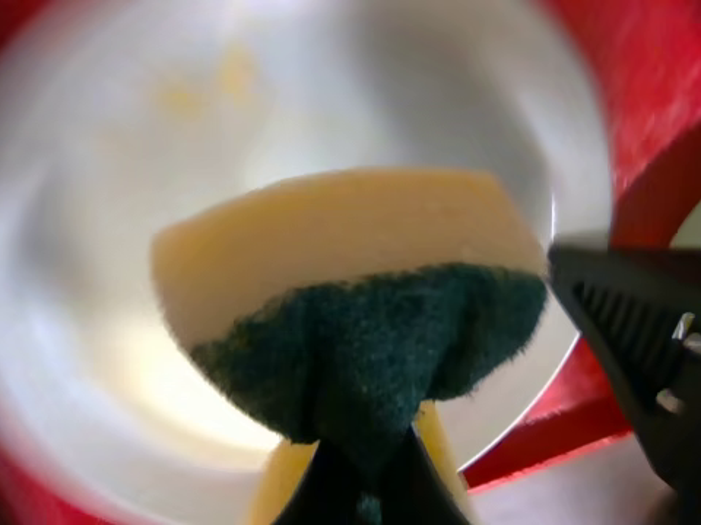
the point at x=234, y=180 depth estimate: 12.9 cm.
Euclidean the point at x=508, y=470–the point at x=527, y=37: 17.6 cm.
distance camera to the point at x=527, y=37: 13.9 cm.
depth order the point at x=508, y=470 vs the point at x=46, y=381 - farther: The point at x=508, y=470.
the point at x=376, y=323 camera depth: 7.7 cm.
the point at x=145, y=60 range from camera: 11.3 cm.
the point at x=631, y=333 distance to camera: 14.6 cm.
